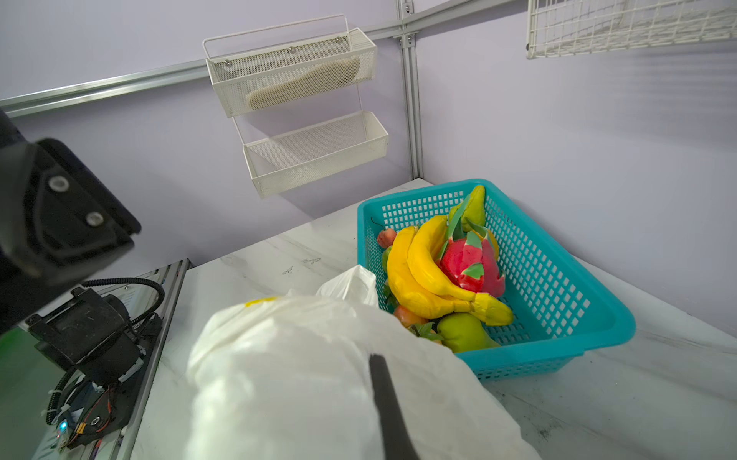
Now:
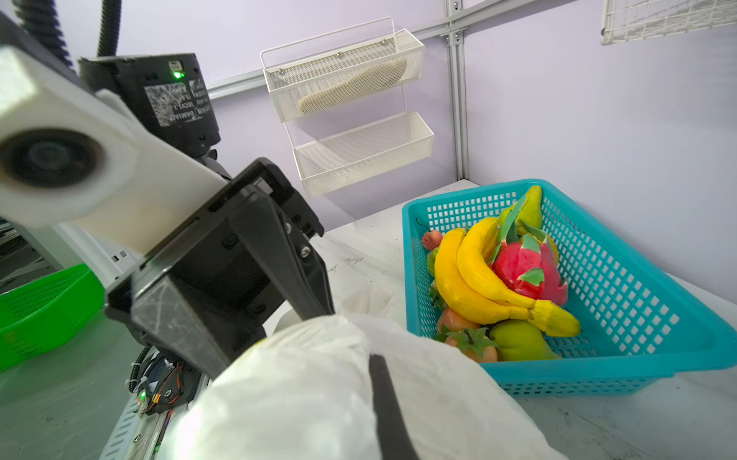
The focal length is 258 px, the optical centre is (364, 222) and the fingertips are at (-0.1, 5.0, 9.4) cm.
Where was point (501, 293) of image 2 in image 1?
[446, 288]
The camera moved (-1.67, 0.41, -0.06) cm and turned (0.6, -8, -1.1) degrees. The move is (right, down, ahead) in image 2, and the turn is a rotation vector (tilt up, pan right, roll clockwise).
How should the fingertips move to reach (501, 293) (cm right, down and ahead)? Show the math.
Same point in image 1: (446, 288)
Lens distortion: small
With the camera's turn undone = (446, 288) rotated by (-0.6, 8, 1.1) degrees = (487, 297)
Shift in x = 487 - 501 = -14 px
Pixels from centre = 487 - 364 = 123 px
Depth = (focal length * move right - pixels from centre * move ahead) / shift = (258 * (-1.67) - 123 * (-0.06)) / (-14) = (-430.86 - (-7.38)) / (-14) = -423.48 / (-14) = 30.2 cm
Right of the camera ≈ 16.0 cm
Down from the camera ≈ 7.8 cm
Offset = (right, down, depth) - fingertips = (16.0, 7.8, 30.2) - (-0.1, 5.0, 9.4) = (16.1, 2.8, 20.8) cm
Would the fingertips close on that exact spot? no
